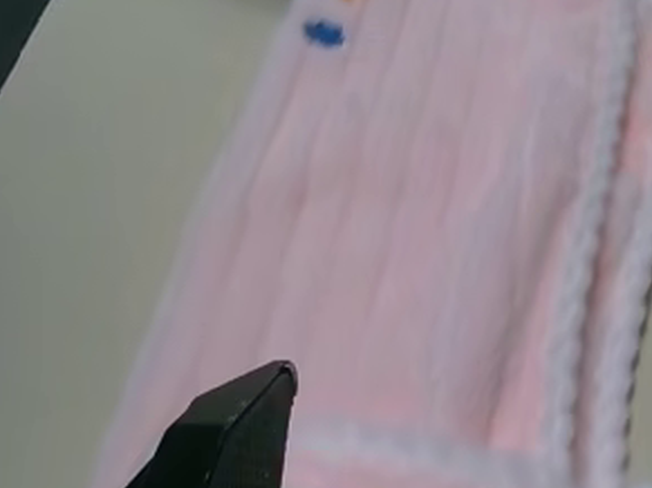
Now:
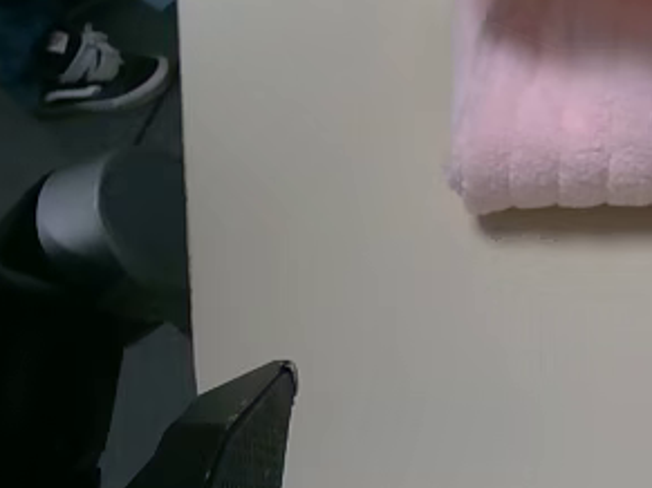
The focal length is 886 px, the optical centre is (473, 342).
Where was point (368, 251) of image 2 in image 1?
[36, 435]
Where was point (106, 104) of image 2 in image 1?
hidden
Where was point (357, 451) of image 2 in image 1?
out of view
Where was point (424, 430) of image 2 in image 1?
out of view
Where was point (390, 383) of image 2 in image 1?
out of view
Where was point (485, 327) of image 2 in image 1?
out of view
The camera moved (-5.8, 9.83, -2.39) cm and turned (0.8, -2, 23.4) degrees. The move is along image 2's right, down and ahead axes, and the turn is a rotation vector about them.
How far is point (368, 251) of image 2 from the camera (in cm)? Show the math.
Same point in image 1: (36, 435)
Lens distortion: small
Without the rotation = (36, 435) rotated by (-0.8, 2, -23.4) degrees = (146, 603)
Disparity in y = 603 - 251 = 352 px
Pixels from centre = 603 - 342 = 261 px
Depth = (focal length * move down - pixels from centre * move ahead) / disparity = (886 * 9.83 - 261 * (-2.39)) / 352 = (8709.38 - (-623.79)) / 352 = 9333.17 / 352 = 26.5 cm
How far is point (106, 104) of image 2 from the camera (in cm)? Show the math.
Same point in image 1: hidden, so can't triangulate
Depth: about 136.0 cm
